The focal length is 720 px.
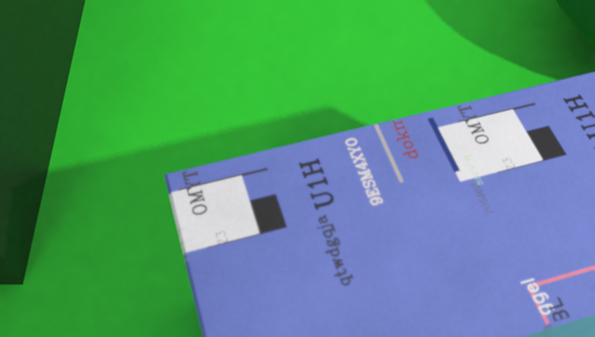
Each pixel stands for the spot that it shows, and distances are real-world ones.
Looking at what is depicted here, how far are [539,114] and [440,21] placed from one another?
135 millimetres

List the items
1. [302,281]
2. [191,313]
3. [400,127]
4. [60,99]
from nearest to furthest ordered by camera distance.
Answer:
[302,281] → [400,127] → [191,313] → [60,99]

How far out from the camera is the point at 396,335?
153mm

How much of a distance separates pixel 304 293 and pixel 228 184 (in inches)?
1.33

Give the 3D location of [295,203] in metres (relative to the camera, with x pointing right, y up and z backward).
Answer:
(-0.001, -0.008, -0.171)

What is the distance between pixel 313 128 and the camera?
27.9 cm

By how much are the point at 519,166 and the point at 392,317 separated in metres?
0.053

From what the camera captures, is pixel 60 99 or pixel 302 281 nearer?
pixel 302 281

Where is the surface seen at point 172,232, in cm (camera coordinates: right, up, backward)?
(-4.4, -2.2, -25.3)

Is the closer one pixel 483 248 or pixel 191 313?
pixel 483 248

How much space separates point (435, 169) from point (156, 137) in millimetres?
133

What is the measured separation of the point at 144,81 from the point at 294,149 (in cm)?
13.1

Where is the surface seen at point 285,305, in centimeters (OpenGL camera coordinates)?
(-0.3, -3.0, -15.7)

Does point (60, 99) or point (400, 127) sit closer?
point (400, 127)

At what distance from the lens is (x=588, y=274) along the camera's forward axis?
16.2 cm

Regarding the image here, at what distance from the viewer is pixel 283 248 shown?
0.539 ft

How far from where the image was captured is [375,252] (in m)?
0.164

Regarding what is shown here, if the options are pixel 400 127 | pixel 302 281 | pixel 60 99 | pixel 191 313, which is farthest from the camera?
pixel 60 99

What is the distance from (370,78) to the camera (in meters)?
0.293

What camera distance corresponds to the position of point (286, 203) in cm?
17.1

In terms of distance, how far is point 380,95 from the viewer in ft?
0.947

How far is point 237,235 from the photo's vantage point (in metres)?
0.166
